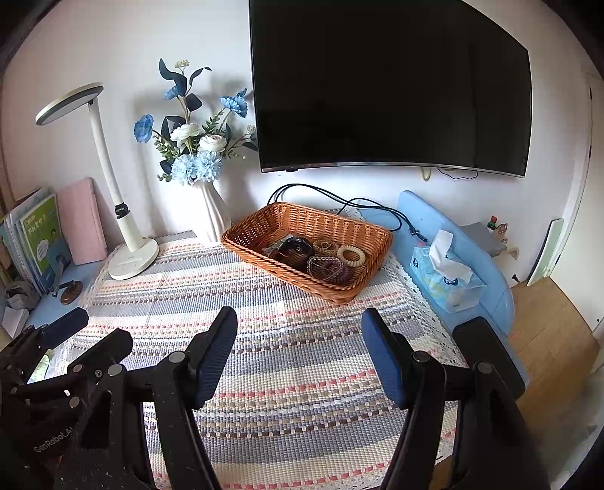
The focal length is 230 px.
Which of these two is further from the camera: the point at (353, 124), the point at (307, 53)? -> the point at (353, 124)
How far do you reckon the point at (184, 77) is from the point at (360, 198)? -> 52.3 cm
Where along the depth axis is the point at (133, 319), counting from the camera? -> 34.3 cm
